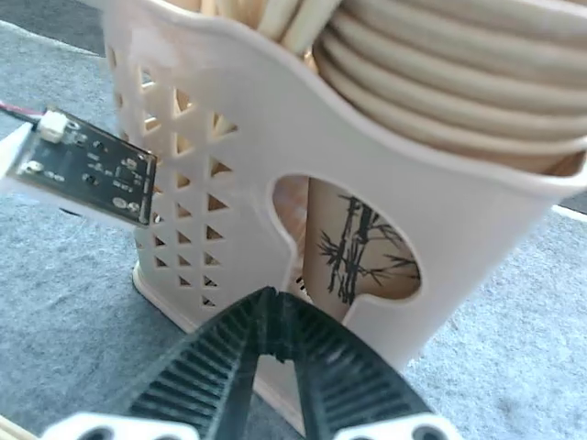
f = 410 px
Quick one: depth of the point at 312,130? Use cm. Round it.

10 centimeters

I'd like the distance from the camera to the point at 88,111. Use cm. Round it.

32 centimeters

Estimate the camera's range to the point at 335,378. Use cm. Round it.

9 centimeters

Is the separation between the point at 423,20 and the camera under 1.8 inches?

no

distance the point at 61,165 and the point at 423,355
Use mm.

196 millimeters

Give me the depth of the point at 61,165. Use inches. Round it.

5 inches

